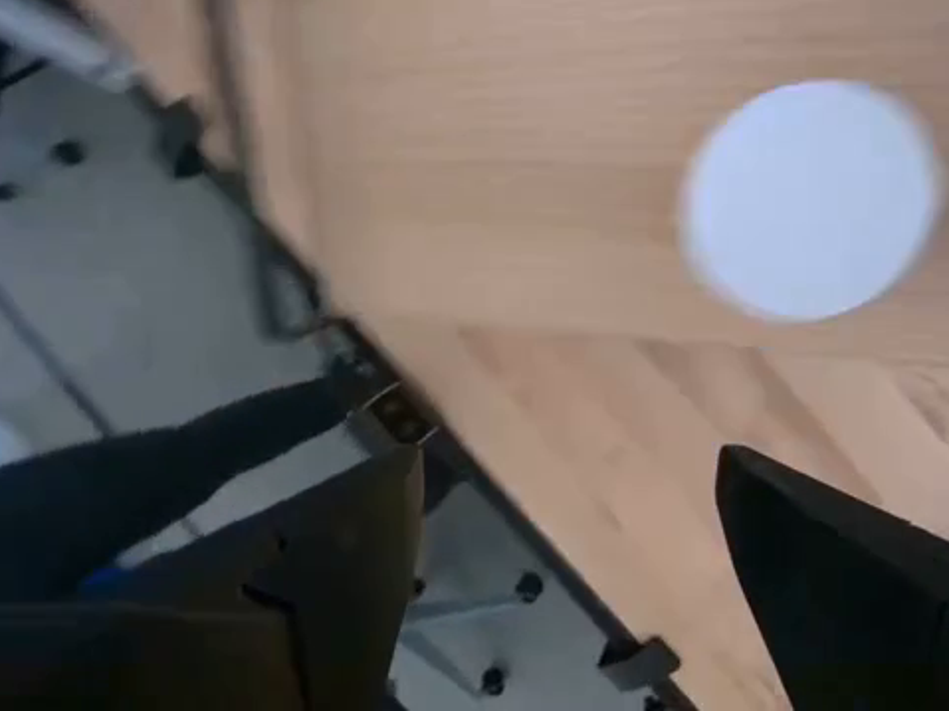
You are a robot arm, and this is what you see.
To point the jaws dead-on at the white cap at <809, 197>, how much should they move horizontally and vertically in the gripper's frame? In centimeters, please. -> Move the gripper 4.4cm to the right and 4.2cm up.
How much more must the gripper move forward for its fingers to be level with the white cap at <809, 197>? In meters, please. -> 0.026m.
